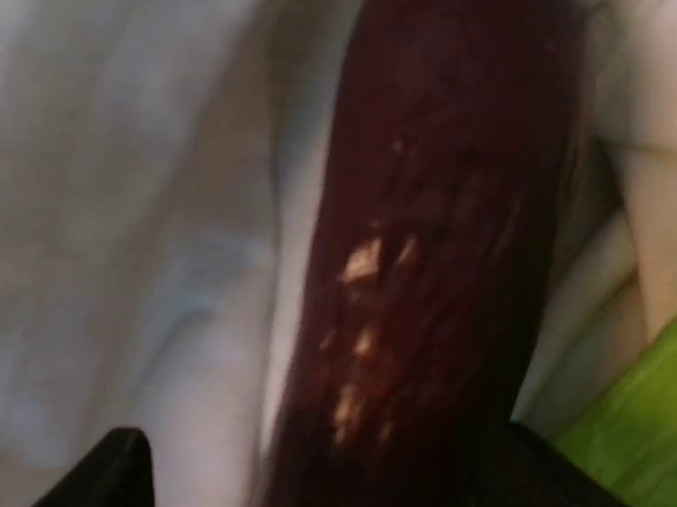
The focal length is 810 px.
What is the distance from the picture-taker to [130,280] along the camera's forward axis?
0.16 metres

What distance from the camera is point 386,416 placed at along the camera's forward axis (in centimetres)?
10.0

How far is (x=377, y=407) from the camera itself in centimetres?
10.1

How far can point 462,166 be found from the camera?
104 millimetres

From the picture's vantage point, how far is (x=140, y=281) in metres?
0.16

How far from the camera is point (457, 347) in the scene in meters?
0.10

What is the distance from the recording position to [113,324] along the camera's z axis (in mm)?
158

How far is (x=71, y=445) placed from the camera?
15.3 cm

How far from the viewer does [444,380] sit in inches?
3.96
